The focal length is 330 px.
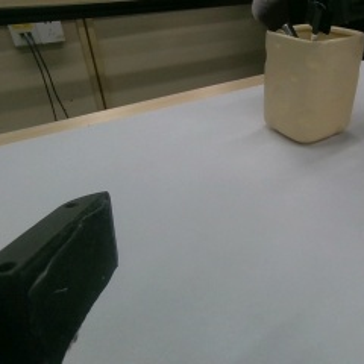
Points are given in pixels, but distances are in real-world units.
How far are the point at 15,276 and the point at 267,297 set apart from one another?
166 millimetres

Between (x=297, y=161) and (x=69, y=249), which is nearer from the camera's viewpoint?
(x=69, y=249)

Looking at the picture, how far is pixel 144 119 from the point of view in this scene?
1.434ft

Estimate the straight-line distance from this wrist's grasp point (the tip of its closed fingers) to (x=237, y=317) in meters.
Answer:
0.105

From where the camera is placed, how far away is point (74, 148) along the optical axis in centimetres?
38.7

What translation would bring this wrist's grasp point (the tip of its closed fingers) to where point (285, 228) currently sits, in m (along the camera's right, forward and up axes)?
(0.051, 0.133, -0.028)

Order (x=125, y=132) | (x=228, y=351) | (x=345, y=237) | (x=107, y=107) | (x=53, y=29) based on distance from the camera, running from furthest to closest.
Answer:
(x=107, y=107), (x=53, y=29), (x=125, y=132), (x=345, y=237), (x=228, y=351)

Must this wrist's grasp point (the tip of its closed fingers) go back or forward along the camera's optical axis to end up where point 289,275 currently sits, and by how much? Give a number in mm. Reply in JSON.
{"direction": "forward", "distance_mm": 96}

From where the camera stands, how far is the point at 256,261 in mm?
220

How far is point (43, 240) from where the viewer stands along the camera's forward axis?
0.232 ft

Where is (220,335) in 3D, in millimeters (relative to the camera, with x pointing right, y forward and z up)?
(22, 180, -85)

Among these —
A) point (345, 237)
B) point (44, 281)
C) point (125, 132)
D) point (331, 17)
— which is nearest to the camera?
point (44, 281)

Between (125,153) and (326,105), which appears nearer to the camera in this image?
(326,105)

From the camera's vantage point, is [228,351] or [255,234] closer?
[228,351]

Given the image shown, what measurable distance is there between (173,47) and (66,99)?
21.53 inches

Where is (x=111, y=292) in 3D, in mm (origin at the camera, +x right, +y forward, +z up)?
(-43, 216, -69)

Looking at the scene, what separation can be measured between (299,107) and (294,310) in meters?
0.210

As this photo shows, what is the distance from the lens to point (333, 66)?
295 mm

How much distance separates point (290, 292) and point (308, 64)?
0.690 ft

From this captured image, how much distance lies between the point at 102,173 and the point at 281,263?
0.645 ft

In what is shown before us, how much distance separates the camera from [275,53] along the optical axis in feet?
1.065

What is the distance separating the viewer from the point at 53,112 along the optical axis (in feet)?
4.768

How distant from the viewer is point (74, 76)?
1437 mm

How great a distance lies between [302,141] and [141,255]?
0.684 feet

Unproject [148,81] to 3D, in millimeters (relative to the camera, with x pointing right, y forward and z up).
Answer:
(-154, 1616, 481)

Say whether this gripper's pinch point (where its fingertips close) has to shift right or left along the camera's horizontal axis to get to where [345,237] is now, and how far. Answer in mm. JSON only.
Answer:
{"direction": "right", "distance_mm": 92}

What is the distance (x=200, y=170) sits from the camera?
324 mm
